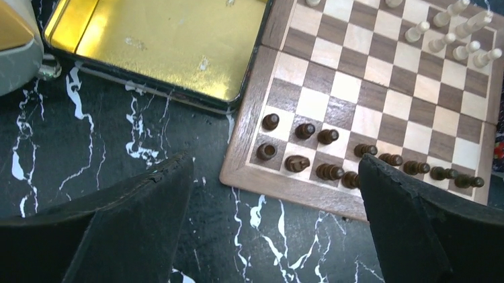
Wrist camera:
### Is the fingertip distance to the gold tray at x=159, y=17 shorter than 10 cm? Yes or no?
no

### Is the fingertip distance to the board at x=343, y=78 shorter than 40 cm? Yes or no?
yes

